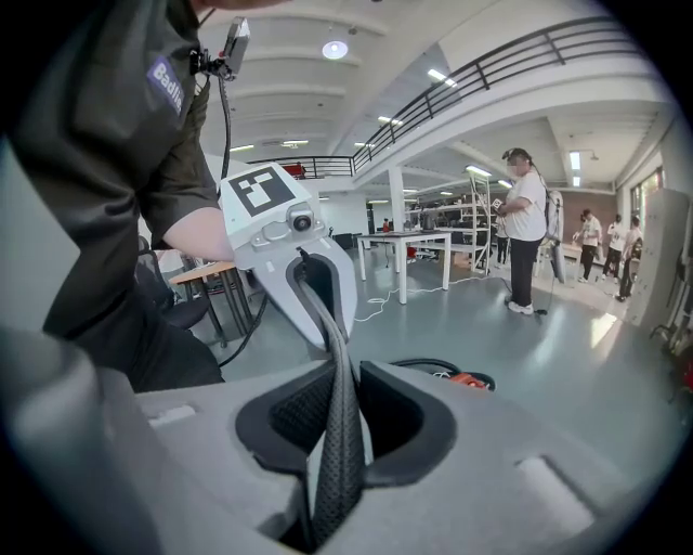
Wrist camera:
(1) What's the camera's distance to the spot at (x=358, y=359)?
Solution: 0.98m.
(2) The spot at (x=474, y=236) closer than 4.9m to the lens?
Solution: Yes.
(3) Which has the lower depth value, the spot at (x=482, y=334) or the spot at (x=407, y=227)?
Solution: The spot at (x=482, y=334).
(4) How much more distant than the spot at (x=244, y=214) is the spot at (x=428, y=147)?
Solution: 2.17m.
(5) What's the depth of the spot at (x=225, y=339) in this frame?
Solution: 1.27m.
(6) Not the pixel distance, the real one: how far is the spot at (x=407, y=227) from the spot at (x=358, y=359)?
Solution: 3.46m.
